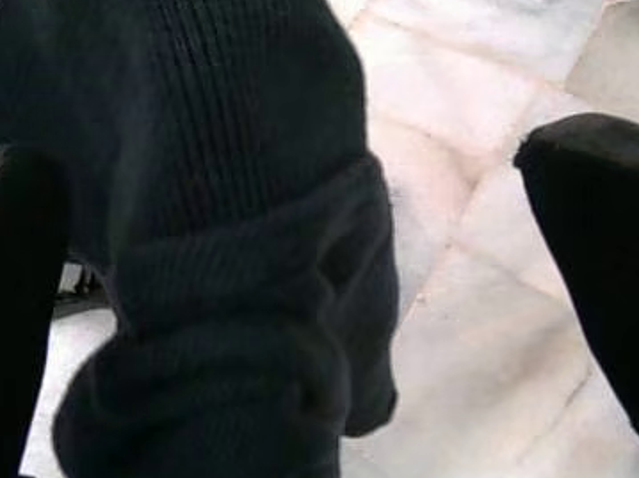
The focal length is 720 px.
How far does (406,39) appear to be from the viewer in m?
0.962

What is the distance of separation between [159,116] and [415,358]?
75.7 centimetres

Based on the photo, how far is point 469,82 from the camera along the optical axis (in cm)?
94.1

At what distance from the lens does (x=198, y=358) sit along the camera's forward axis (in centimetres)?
9.0

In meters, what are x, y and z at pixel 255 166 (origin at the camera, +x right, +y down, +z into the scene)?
(-0.008, -0.009, 0.089)

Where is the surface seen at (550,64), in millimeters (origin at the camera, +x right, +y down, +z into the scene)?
(300, -229, 953)

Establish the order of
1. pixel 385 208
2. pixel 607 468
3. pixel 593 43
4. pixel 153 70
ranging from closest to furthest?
pixel 153 70, pixel 385 208, pixel 607 468, pixel 593 43

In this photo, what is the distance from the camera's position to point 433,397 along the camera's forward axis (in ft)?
2.622

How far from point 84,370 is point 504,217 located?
815 millimetres

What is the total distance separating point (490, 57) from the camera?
954mm

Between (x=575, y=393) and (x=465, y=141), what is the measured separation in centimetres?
32.1

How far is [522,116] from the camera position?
0.926m

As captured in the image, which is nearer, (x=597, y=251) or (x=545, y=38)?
(x=597, y=251)

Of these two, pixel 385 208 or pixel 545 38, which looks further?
pixel 545 38

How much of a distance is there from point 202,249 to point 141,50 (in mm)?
25

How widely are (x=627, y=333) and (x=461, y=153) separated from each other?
2.760 ft

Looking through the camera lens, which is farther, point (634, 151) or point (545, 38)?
point (545, 38)

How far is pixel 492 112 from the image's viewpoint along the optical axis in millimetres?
926

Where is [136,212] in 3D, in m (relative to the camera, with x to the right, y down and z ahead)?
(-0.023, -0.003, 0.090)

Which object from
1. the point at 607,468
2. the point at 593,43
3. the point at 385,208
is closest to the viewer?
the point at 385,208

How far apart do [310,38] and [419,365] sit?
29.75 inches

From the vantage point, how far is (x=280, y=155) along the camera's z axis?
0.090 metres

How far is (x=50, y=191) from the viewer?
84 millimetres
